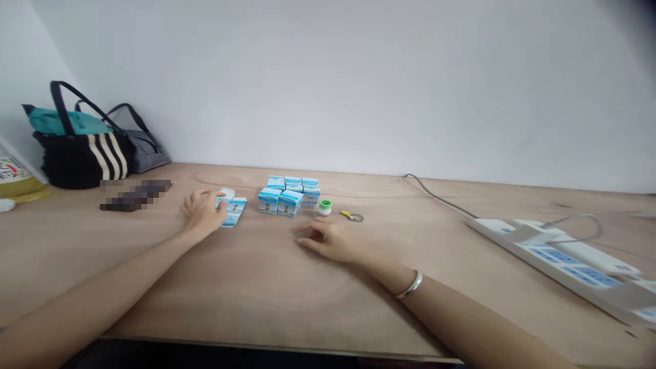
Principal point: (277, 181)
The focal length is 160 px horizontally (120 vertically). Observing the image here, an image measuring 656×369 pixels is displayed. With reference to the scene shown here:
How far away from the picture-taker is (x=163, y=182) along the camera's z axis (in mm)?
509

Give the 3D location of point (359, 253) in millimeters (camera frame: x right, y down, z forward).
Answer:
(123, 145, 247)

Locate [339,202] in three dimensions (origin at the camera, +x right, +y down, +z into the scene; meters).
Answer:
(0.175, 0.081, 0.469)

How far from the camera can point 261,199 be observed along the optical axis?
377 mm

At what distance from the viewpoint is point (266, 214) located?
0.41 m

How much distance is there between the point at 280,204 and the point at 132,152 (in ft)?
1.76

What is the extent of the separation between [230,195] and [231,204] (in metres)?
0.05

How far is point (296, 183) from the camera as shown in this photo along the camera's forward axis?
17.15 inches

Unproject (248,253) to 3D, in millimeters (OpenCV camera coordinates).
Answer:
(-54, 173, 296)

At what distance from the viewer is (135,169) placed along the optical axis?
0.56 m

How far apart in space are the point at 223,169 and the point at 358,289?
0.61m

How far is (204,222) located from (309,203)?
25.2 centimetres

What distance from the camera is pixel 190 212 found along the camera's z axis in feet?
1.04

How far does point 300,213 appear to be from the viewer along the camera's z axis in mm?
415

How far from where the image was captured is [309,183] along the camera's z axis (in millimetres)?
439

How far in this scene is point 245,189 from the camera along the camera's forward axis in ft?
1.64

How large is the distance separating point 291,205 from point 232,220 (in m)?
0.14

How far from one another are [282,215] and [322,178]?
1.054 feet
